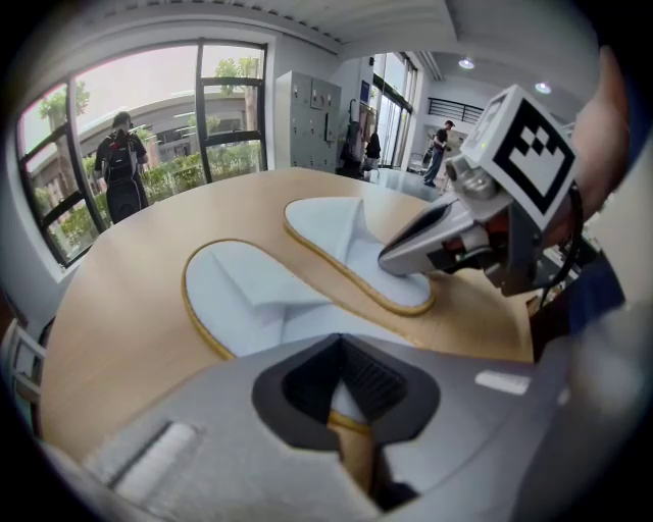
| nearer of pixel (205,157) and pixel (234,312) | pixel (234,312) |
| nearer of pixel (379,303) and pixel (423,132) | pixel (379,303) |
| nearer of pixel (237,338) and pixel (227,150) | pixel (237,338) |
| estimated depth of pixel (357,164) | 9ft |
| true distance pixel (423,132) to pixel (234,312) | 26ft |
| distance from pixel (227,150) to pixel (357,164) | 8ft |
